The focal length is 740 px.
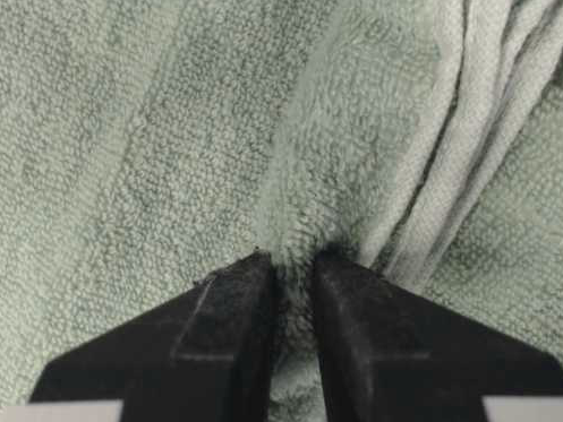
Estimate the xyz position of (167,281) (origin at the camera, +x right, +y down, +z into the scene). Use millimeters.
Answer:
(-29, 18, 185)

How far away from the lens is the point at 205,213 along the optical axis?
18.4 cm

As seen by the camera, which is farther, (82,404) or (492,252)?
(492,252)

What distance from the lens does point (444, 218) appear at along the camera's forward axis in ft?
0.557

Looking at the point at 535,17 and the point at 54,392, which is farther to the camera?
the point at 535,17

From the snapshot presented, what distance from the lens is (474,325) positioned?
0.102 metres

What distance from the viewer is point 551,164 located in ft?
0.578

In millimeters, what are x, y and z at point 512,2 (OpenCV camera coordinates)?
(51, -46, 165)

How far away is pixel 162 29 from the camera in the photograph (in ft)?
0.598

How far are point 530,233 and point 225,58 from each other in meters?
0.085

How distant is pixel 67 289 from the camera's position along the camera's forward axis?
187mm

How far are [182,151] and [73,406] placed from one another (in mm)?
112

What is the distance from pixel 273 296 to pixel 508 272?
0.226ft

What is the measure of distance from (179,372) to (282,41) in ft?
0.391

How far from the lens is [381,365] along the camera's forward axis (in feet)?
0.297

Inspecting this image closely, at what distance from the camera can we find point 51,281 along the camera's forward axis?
0.619ft

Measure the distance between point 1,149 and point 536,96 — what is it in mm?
134

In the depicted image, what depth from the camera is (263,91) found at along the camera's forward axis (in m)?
0.181

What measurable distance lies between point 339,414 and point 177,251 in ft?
0.256

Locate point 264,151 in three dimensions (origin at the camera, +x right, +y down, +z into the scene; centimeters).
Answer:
(-0.4, -1.5, 18.1)

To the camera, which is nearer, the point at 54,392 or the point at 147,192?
the point at 54,392
